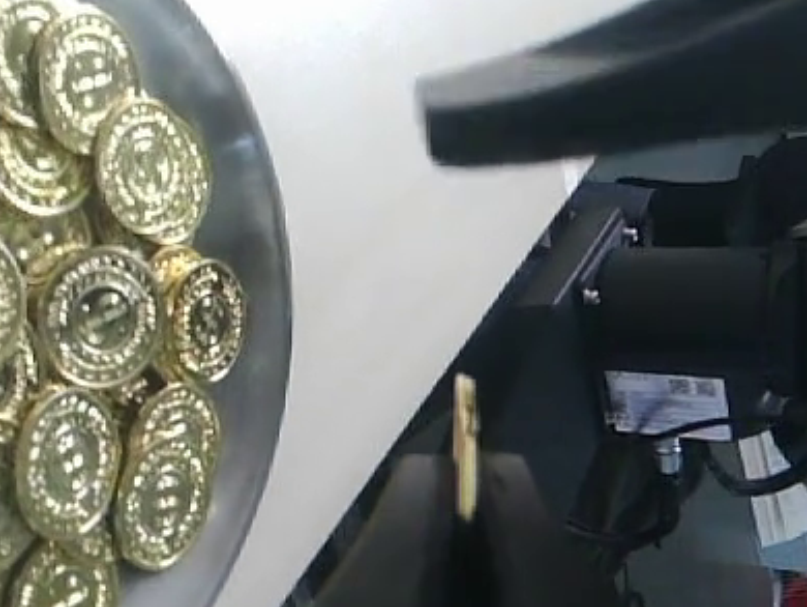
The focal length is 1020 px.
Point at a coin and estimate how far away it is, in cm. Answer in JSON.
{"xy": [81, 54], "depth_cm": 24.6}
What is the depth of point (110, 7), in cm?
25.4
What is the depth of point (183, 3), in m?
0.27
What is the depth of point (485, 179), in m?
0.47
